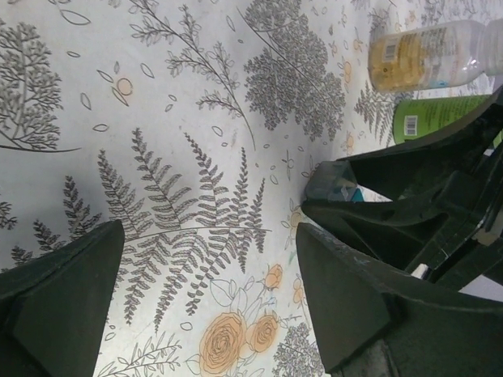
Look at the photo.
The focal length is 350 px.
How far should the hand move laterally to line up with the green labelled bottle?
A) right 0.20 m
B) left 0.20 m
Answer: A
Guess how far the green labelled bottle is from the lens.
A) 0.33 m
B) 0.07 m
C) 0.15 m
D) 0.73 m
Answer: A
